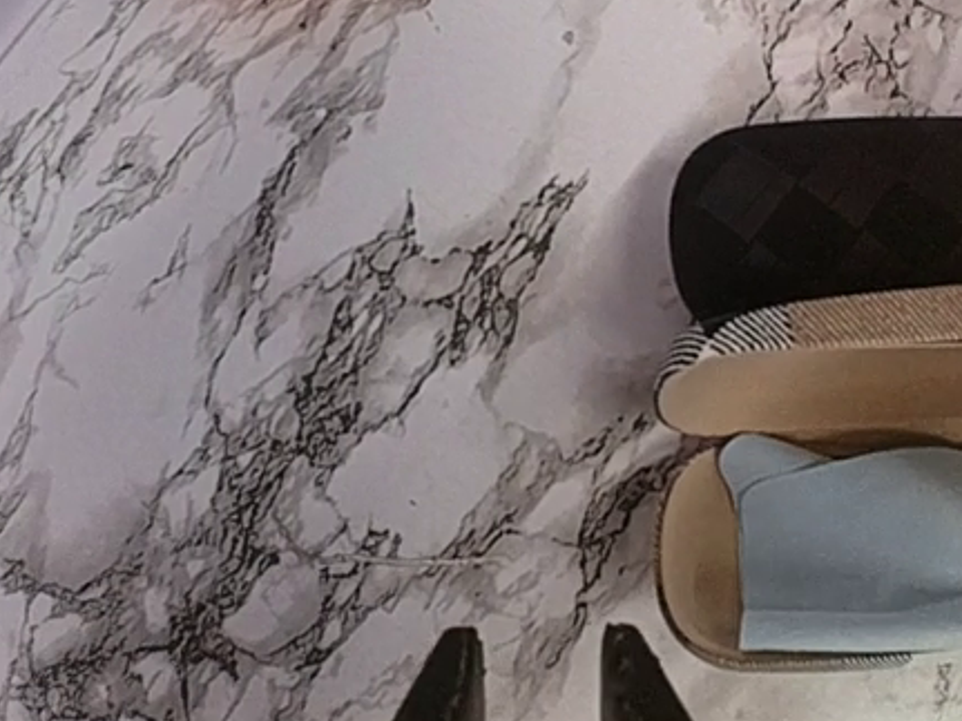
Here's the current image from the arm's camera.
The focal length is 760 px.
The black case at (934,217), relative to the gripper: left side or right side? right
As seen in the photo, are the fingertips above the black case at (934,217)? no
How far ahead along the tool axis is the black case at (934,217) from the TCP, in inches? about 3.7in
